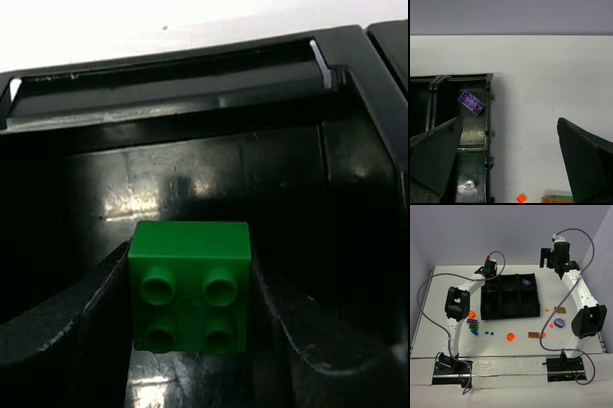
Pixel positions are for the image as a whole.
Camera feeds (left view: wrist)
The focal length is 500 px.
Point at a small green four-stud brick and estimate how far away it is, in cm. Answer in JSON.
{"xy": [190, 286], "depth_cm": 13.1}
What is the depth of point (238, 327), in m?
0.136
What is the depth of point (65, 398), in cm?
7.4
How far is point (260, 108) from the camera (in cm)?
14.2
